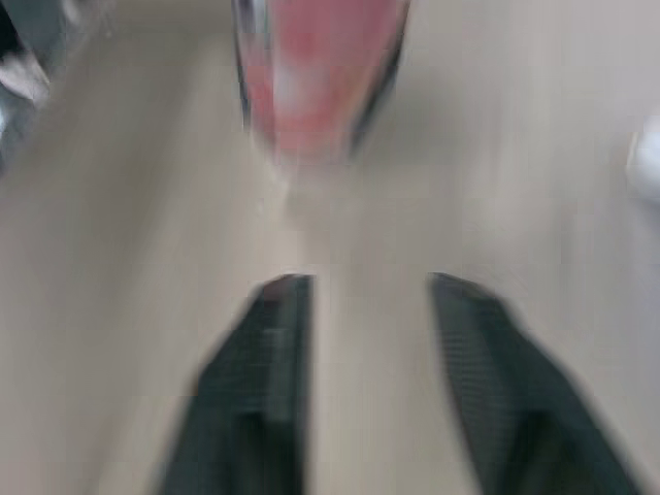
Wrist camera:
camera-to-spot at pixel 301,202 distance: 251 millimetres.
distance between the spot at pixel 288,236 and the spot at pixel 302,237: 9 millimetres.
real distance the spot at pixel 271,190 to the spot at pixel 469,307: 193 millimetres.
sensor-to-spot at pixel 288,236 distance: 240 millimetres.
the spot at pixel 271,190 distance to camera: 251 millimetres.
the spot at pixel 255,365 distance from lens: 62 millimetres.
farther one between the spot at pixel 290,196 and the spot at pixel 469,307: The spot at pixel 290,196.
